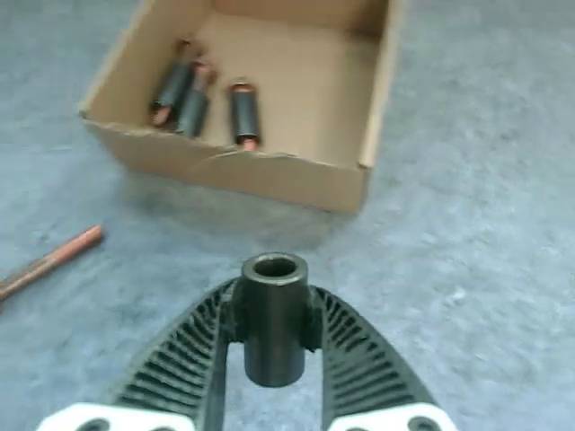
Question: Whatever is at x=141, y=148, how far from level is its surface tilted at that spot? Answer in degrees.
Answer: 87

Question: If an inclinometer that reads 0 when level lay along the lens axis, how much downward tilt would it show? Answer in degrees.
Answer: 63

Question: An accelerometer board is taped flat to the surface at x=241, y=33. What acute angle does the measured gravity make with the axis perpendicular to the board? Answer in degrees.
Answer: 1

